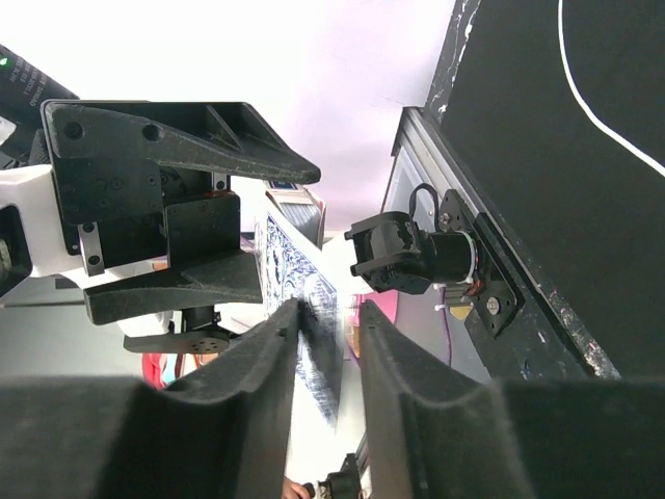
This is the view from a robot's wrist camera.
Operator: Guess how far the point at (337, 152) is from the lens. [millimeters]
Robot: 728
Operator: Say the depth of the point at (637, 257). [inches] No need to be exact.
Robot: 11
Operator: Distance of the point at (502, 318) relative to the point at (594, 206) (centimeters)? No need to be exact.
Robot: 16
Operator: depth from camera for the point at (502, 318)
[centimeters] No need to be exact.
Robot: 44
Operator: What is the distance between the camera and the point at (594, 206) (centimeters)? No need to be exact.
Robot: 32
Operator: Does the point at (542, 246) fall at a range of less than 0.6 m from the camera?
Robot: Yes.
